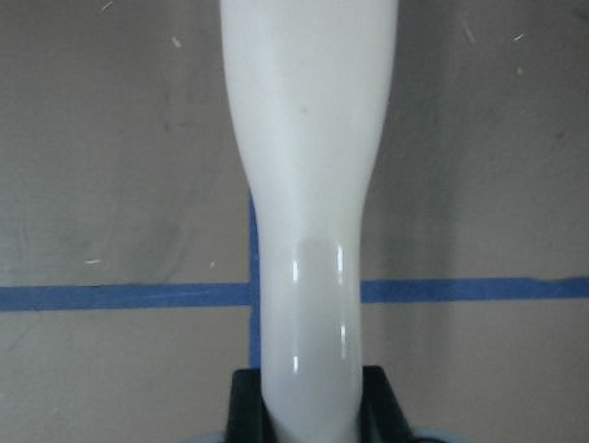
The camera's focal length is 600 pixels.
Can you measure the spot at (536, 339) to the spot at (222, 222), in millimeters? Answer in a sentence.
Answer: The vector from the spot at (536, 339) to the spot at (222, 222) has a length of 147 millimeters.
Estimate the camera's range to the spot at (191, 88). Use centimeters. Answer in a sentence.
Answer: The camera sees the spot at (191, 88) at a depth of 22.5 centimeters.
